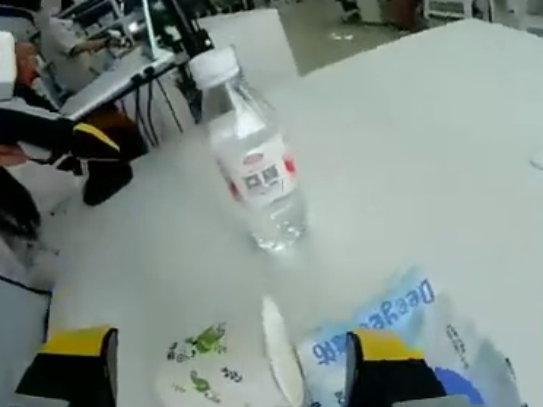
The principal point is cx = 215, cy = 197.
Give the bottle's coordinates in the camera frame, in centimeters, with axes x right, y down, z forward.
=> (1.7, -2.9, 20.5)
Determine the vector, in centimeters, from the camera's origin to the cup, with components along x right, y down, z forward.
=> (0.5, 8.9, 14.5)
